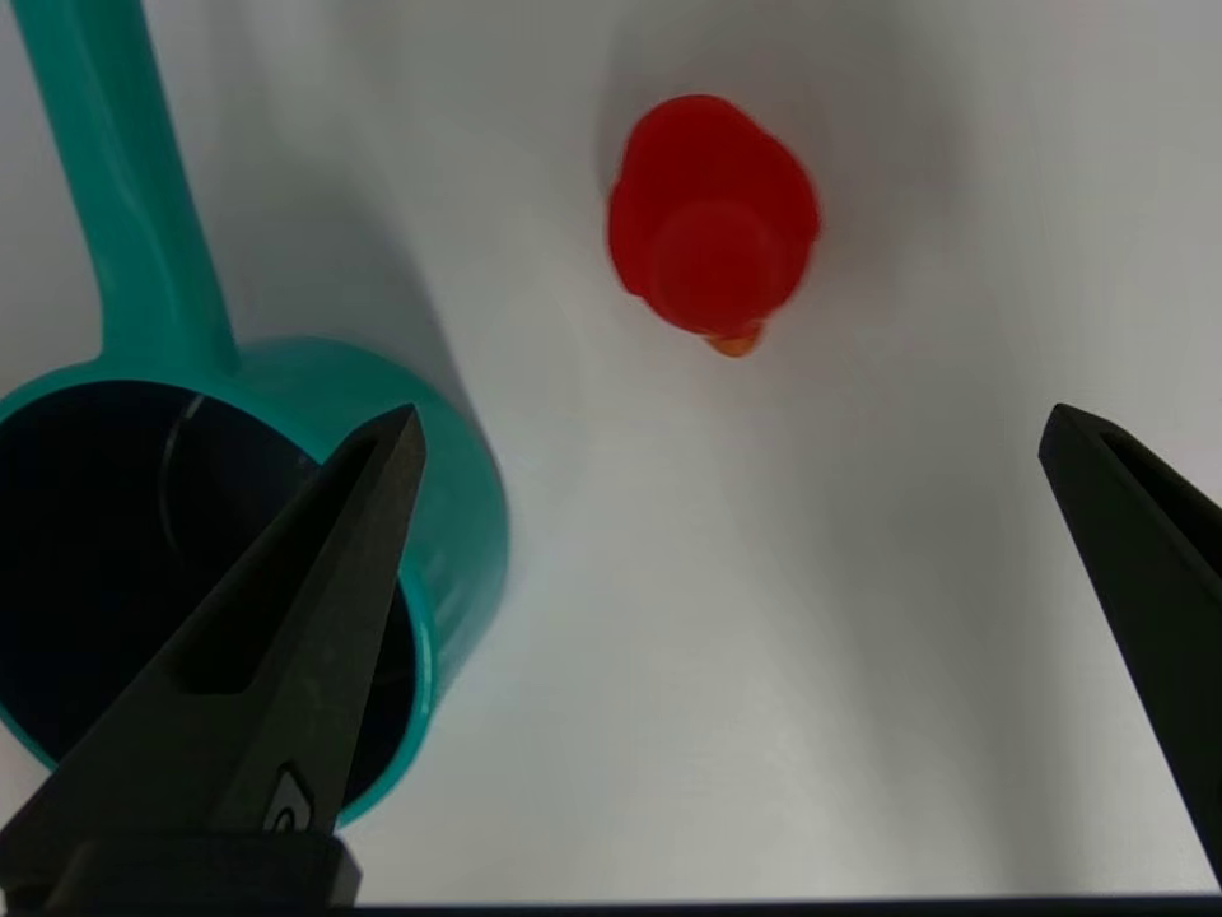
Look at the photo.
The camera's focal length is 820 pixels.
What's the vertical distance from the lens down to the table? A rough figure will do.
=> about 204 millimetres
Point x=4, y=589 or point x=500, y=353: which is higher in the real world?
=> point x=4, y=589
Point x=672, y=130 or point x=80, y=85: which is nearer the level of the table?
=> point x=672, y=130
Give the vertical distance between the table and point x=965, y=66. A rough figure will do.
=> about 0 millimetres
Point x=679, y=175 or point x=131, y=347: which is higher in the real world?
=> point x=131, y=347
